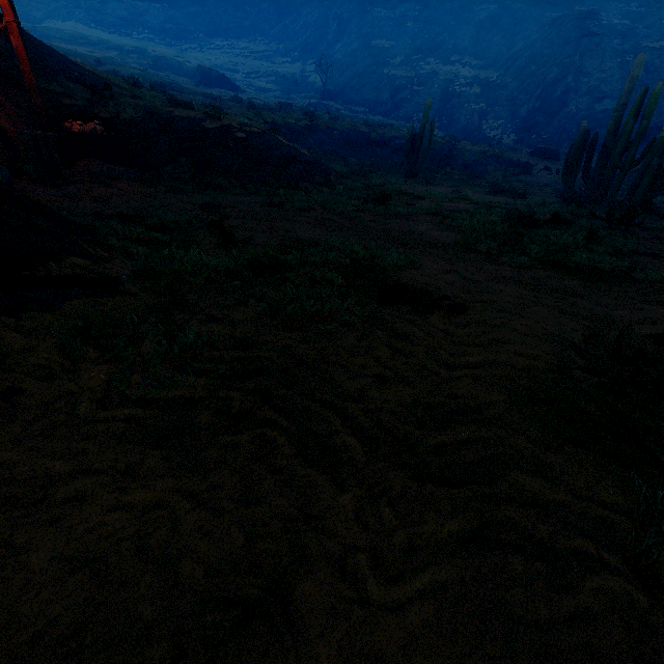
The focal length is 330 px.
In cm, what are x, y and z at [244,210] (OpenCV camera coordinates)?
(-207, -287, 782)

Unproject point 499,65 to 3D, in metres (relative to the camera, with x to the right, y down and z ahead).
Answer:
(25.64, -40.73, 50.81)

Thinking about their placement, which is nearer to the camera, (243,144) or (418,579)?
(418,579)

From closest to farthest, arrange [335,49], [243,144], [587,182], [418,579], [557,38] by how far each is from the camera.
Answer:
[418,579] → [243,144] → [587,182] → [557,38] → [335,49]

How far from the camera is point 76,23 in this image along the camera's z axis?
2603 inches

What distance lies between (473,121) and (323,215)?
1795 inches

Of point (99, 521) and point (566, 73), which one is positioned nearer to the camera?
point (99, 521)

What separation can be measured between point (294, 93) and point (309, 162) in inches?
2221

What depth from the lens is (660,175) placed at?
11.7 meters

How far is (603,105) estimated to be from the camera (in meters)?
37.3

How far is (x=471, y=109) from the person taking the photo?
1727 inches

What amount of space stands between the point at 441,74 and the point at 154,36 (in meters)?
66.0

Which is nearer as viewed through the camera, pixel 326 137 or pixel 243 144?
pixel 243 144

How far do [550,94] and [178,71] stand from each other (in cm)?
5166

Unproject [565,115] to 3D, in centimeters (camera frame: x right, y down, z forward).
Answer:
(2706, -2502, 3841)

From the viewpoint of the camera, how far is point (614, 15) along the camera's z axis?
4828 centimetres

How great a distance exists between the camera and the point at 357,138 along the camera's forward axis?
84.6 ft

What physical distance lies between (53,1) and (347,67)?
209 feet

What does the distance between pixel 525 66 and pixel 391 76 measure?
18.7 metres

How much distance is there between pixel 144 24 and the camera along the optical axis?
247 ft

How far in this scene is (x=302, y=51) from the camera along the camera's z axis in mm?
73438

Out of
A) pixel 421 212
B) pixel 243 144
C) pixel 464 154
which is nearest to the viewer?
pixel 421 212

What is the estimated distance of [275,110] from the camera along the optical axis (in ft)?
92.0
